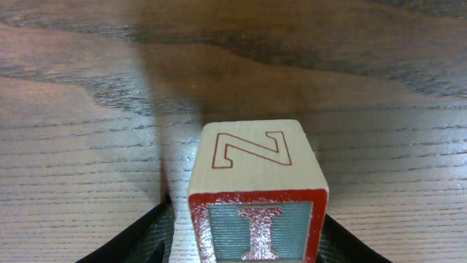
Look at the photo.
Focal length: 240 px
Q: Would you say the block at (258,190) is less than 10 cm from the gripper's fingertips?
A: Yes.
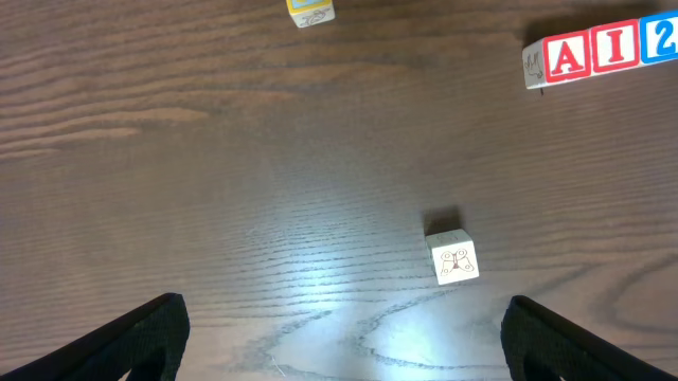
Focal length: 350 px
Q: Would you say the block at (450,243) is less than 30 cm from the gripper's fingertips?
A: Yes.
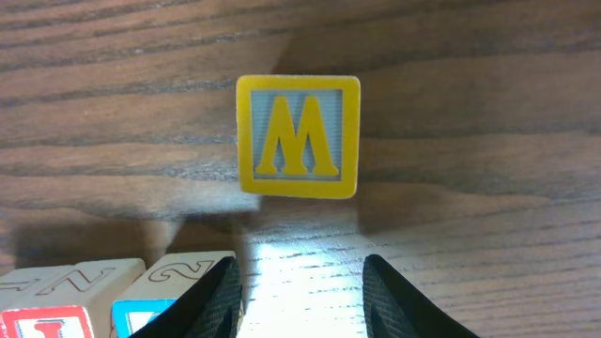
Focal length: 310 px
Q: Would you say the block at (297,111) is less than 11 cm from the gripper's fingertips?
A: Yes.
